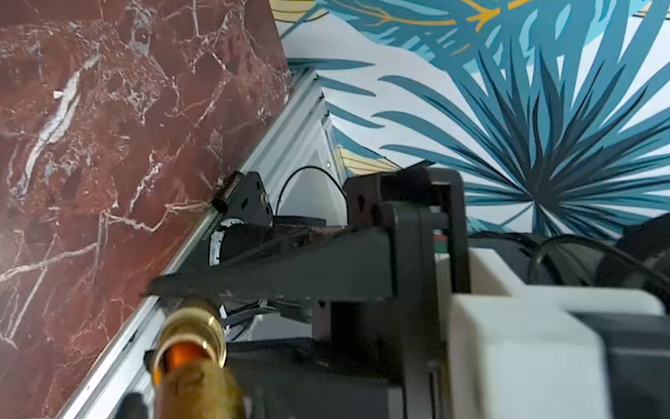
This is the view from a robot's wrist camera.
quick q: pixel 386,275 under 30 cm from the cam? Yes.
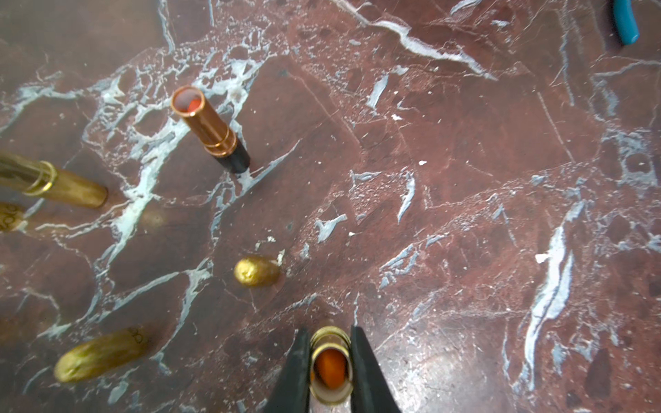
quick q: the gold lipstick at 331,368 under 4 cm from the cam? No.
